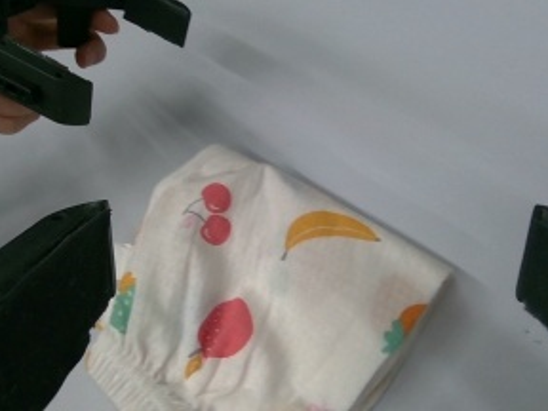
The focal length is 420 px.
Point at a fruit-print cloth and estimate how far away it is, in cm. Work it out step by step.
Pixel: (273, 301)
Endpoints: (126, 248), (384, 388)
Size in pixels = sqrt((384 - 126)^2 + (388 - 248)^2) = 294 px
Real size ≈ 14.1 cm
Depth = focal length * real size / size in pixels = 420 * 14.1 / 294 = 20.1 cm
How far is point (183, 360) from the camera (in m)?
0.190
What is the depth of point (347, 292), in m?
0.175
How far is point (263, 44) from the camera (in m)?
0.320
